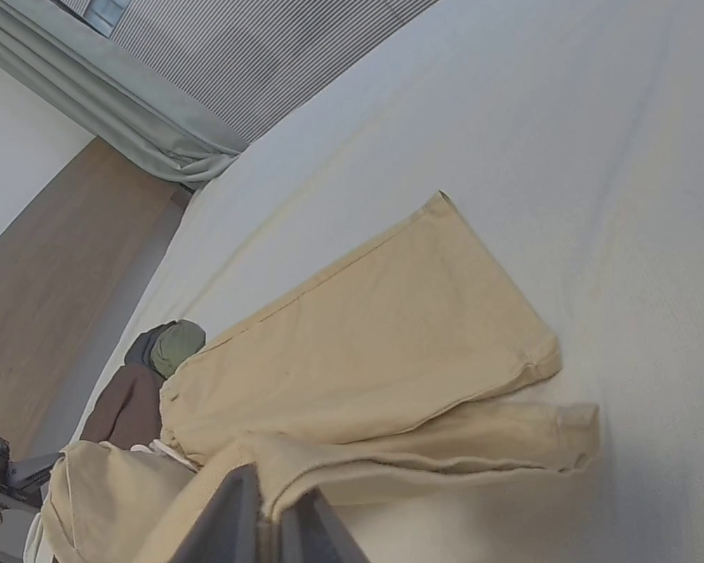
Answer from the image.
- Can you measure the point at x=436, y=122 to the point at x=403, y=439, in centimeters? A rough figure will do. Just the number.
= 41
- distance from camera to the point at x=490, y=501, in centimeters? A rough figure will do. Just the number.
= 18
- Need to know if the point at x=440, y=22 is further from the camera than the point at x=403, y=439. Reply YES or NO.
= YES
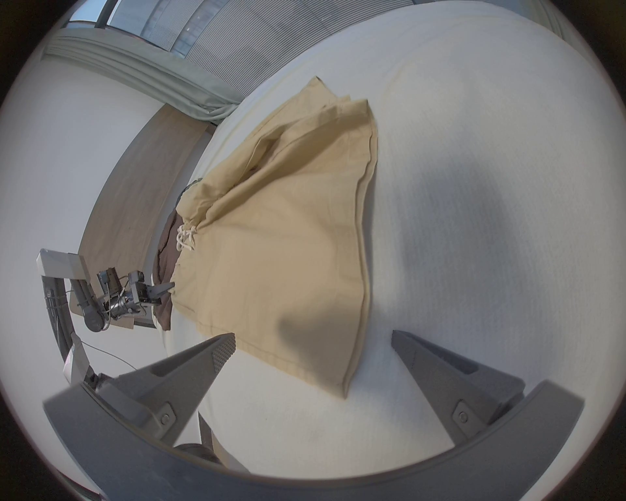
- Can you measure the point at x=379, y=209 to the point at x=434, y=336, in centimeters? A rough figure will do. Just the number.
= 8
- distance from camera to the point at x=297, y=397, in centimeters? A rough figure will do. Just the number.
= 10
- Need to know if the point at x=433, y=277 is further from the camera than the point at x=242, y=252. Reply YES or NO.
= NO
